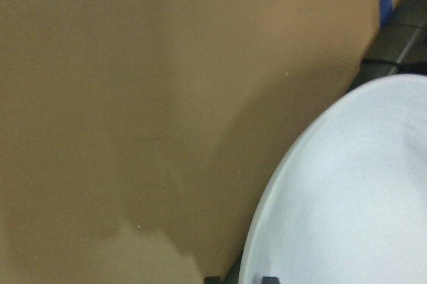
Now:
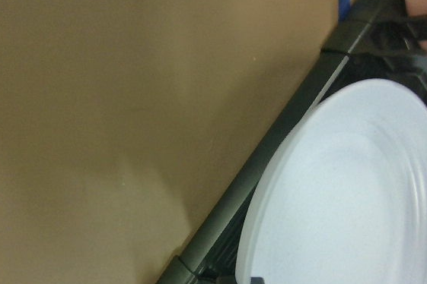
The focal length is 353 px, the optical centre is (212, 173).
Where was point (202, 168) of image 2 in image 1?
[230, 202]
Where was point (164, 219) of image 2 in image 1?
[187, 263]
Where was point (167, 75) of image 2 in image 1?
[187, 95]
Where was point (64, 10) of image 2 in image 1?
[65, 22]
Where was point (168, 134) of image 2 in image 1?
[190, 164]
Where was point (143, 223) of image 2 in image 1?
[162, 270]
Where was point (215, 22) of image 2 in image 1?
[242, 32]
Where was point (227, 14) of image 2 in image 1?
[255, 22]
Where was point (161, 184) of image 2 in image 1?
[183, 223]
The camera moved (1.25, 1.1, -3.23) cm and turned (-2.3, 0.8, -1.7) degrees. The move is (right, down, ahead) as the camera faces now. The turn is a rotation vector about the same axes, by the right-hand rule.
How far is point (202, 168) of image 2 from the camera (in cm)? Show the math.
Same point in image 1: (230, 202)
Lens distortion: small
With the camera's turn undone = (230, 202) rotated by (2.3, -0.8, 1.7) degrees = (224, 188)
Disparity in x = 224 - 202 = 22 px
Pixels from centre = 224 - 212 = 12 px
Depth = (focal length × move right - pixels from centre × move ahead) / disparity = (353 × 1.25 - 12 × (-3.23)) / 22 = (441.25 - (-38.76)) / 22 = 480.01 / 22 = 21.8 cm
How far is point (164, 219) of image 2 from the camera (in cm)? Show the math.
Same point in image 1: (187, 263)
Lens distortion: small
With the camera's turn undone = (187, 263) rotated by (2.3, -0.8, 1.7) degrees = (180, 247)
Disparity in y = 247 - 219 = 28 px
Pixels from centre = 247 - 173 = 74 px
Depth = (focal length × move down - pixels from centre × move ahead) / disparity = (353 × 1.1 - 74 × (-3.23)) / 28 = (388.3 - (-239.02)) / 28 = 627.32 / 28 = 22.4 cm
